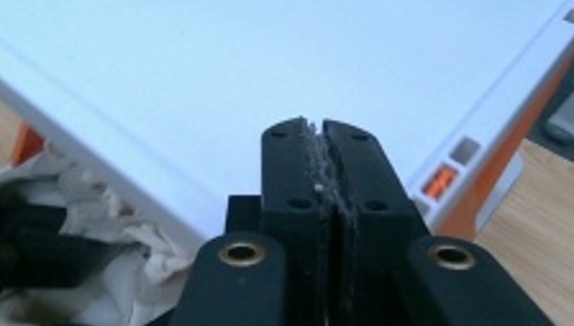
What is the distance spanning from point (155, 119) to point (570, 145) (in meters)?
1.336

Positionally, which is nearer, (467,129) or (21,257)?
(467,129)

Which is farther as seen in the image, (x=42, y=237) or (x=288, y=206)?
(x=42, y=237)

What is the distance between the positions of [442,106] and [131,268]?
0.145 metres

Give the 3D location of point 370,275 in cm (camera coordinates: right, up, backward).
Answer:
(1.2, -1.6, -8.0)

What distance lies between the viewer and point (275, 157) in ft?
0.311

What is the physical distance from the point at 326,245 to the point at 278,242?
0.013 meters

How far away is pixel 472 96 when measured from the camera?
161 millimetres

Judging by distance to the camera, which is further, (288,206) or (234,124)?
(234,124)

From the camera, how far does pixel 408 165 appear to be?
0.466 ft

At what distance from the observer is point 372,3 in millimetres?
192

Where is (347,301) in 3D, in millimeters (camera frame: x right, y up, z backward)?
(9, -20, -82)

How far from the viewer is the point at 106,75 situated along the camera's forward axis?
0.158 metres

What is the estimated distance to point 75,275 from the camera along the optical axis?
0.219 m

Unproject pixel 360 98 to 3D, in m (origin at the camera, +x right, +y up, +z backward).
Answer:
(0.021, 0.018, -0.159)

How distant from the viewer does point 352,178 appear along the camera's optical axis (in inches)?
3.44

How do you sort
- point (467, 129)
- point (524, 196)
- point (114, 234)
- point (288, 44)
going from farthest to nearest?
point (524, 196), point (114, 234), point (288, 44), point (467, 129)

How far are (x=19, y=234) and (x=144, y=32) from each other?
0.095 m

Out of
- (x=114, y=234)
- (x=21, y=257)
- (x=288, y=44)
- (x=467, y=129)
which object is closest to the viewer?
(x=467, y=129)

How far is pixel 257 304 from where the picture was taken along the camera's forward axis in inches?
2.49

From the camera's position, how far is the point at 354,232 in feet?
0.259

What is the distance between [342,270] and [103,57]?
4.43 inches

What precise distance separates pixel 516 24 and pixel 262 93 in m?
0.092
